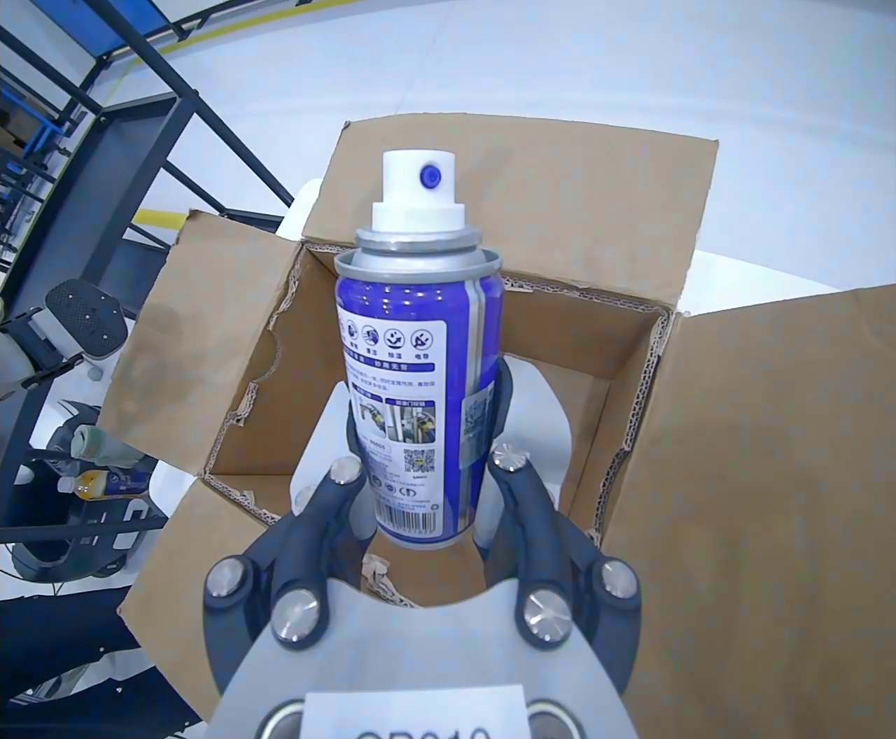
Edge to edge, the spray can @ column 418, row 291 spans 4.1 cm.
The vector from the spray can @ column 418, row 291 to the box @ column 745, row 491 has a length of 16.6 cm.
